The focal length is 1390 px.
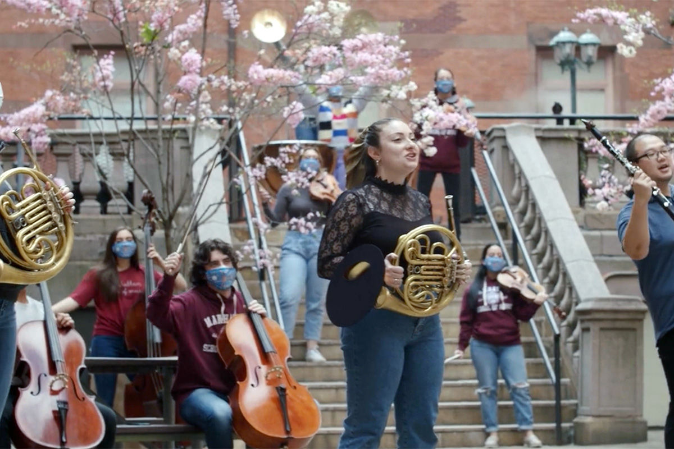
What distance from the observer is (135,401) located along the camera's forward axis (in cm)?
953

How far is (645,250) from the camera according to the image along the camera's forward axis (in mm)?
6559

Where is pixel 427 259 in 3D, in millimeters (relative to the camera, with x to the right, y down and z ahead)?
(421, 160, 6461)

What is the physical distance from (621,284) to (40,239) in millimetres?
9803

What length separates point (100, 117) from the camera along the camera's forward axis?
13055 mm

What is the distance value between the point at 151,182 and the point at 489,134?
3.95 metres

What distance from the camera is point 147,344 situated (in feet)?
31.0

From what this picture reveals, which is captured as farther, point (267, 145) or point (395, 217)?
point (267, 145)

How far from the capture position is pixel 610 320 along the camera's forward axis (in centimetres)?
1161

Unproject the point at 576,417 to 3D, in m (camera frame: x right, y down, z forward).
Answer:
(2.01, 1.62, 11.66)

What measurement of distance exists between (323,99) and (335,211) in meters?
7.41

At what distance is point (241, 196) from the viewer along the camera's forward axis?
527 inches

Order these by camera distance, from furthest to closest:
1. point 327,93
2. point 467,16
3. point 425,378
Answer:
point 467,16 → point 327,93 → point 425,378

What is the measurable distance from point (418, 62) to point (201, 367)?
45.0 ft

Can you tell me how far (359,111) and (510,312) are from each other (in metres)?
4.50

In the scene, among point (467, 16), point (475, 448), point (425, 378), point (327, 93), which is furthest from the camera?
point (467, 16)

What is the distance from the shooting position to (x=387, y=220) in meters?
6.47

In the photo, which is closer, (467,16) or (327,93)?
(327,93)

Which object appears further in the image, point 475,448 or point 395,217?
point 475,448

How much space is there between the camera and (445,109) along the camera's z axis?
13.4 m

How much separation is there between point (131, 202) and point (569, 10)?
10.1m

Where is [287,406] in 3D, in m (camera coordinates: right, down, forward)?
(-0.29, 1.07, 8.18)

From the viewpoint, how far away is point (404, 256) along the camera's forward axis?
639 centimetres
